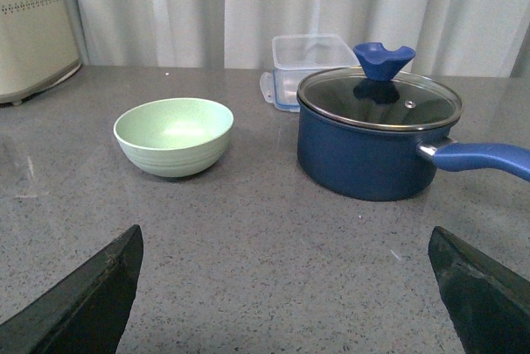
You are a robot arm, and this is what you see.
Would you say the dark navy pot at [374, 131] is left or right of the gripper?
Right.
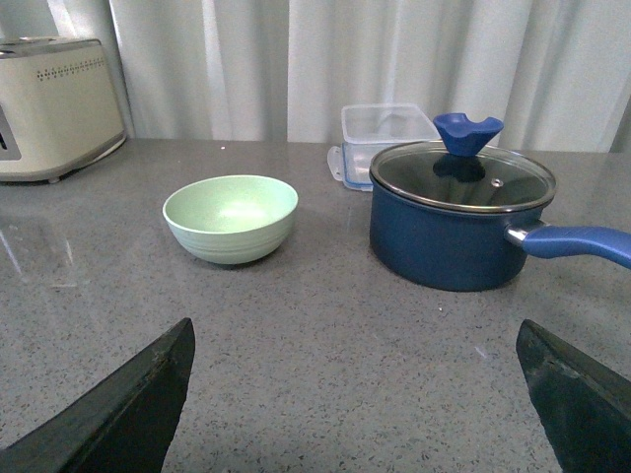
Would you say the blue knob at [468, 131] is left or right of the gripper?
Right.
